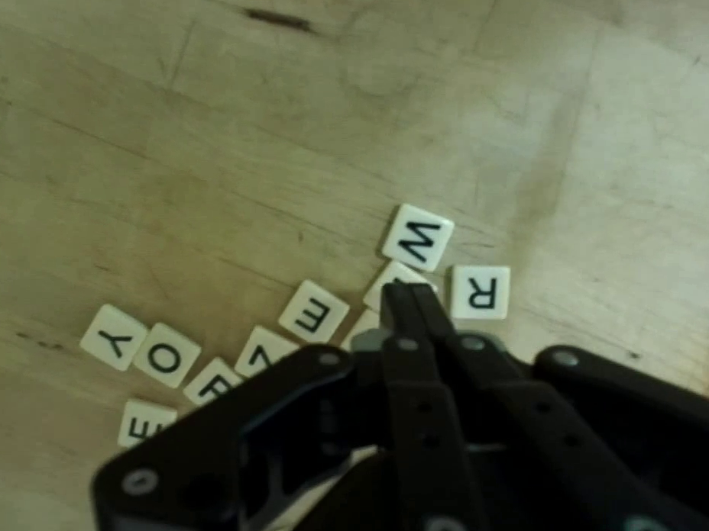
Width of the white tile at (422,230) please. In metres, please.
0.019 metres
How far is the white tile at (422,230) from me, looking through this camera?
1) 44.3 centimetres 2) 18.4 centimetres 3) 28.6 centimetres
2)
